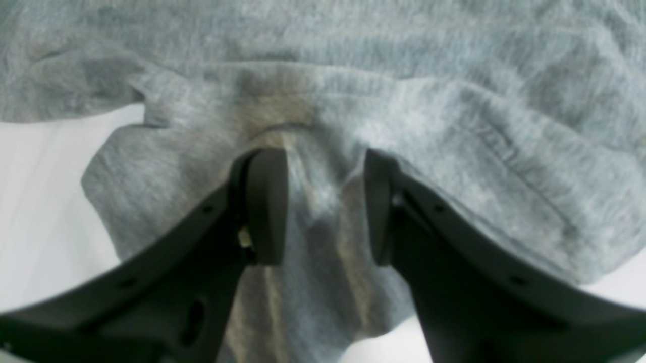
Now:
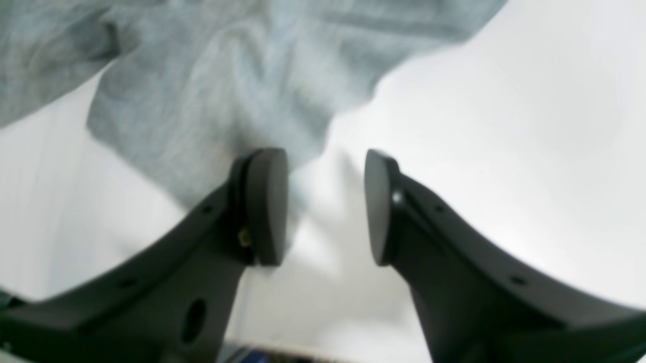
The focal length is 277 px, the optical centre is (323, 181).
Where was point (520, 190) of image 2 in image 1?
out of view
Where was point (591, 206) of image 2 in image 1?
out of view
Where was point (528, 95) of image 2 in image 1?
out of view
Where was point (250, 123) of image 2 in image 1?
hidden
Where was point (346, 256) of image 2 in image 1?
out of view
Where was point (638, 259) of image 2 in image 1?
out of view
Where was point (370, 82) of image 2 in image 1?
hidden
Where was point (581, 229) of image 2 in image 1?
out of view
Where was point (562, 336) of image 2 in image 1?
on the gripper
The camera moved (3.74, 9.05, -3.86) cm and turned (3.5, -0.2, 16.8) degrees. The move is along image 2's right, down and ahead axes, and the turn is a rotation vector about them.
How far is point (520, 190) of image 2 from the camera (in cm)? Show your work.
Same point in image 1: out of view, so can't triangulate
Depth ≈ 13.2 cm
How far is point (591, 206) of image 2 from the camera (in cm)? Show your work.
Same point in image 1: out of view, so can't triangulate
Depth ≈ 12.4 cm
